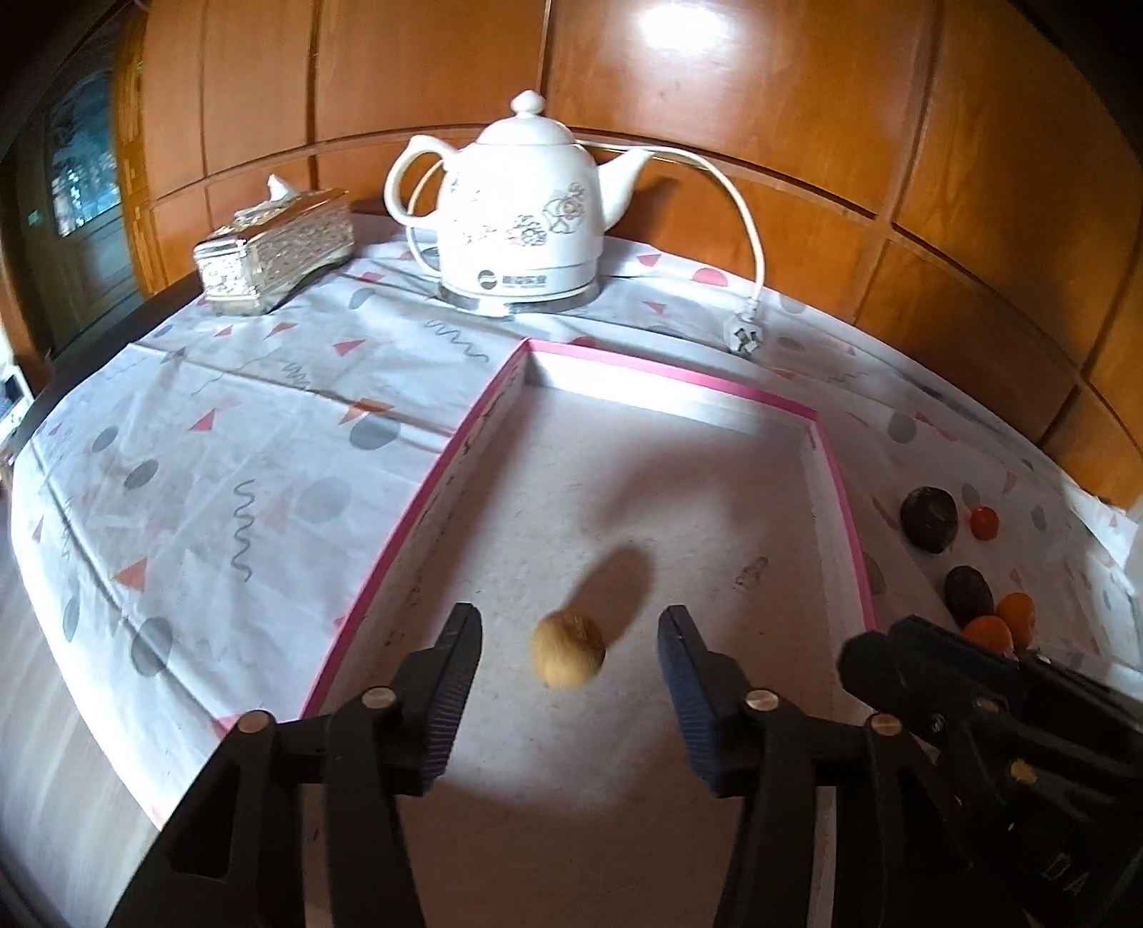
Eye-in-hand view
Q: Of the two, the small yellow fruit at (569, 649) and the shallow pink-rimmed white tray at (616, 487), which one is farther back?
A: the shallow pink-rimmed white tray
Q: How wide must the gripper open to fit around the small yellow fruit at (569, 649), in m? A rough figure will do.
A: roughly 0.02 metres
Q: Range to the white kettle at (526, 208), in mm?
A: roughly 277 millimetres
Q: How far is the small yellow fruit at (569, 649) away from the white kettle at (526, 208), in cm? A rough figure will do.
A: roughly 30 centimetres
